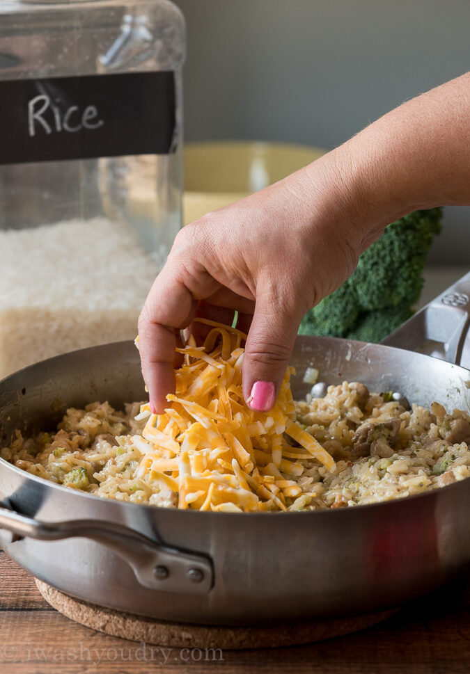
Question: I'd like the distance from the camera to the cork trivet.
Answer: 57.0 centimeters

Question: Planning a pinch grasp on the shredded cheese pile: how wide is it?
Answer: 8.0 centimeters

Question: Longest visible extent of the cork trivet?
Answer: 15.9 centimeters

Question: Width of the sliced mushroom located at x=374, y=435 please.
Answer: 2.1 centimeters

Question: At what distance from the camera does the sliced mushroom located at x=374, y=435 appear?
Answer: 66.0 centimeters

